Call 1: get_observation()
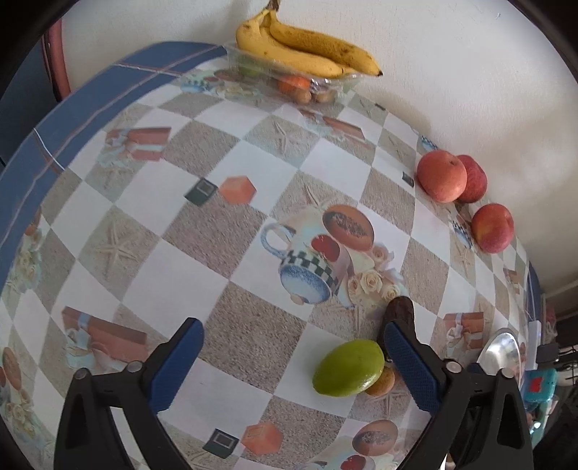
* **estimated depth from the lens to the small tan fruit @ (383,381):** 14.2 centimetres
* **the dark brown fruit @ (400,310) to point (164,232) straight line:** 20.3 centimetres
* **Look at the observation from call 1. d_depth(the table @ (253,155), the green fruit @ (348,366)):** 7.0 centimetres
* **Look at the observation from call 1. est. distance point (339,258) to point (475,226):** 25.6 centimetres
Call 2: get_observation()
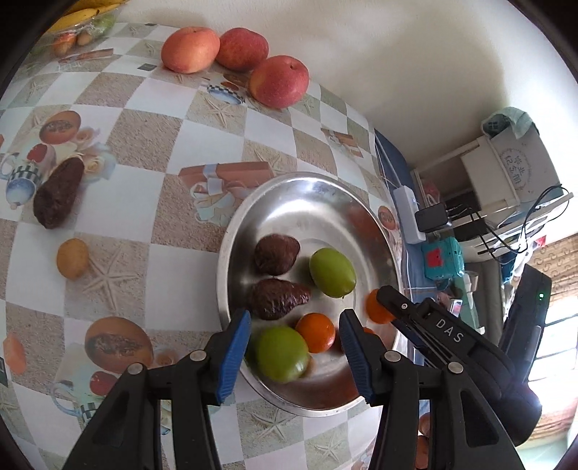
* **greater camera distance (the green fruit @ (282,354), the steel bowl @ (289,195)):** The steel bowl
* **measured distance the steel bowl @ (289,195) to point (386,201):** 22.3 centimetres
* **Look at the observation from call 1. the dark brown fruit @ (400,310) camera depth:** 16.3 centimetres
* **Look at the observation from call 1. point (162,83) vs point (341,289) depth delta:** 3.5 centimetres
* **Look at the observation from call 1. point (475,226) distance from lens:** 25.6 centimetres
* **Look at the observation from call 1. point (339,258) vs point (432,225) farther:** Point (432,225)
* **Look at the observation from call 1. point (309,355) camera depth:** 15.8 centimetres
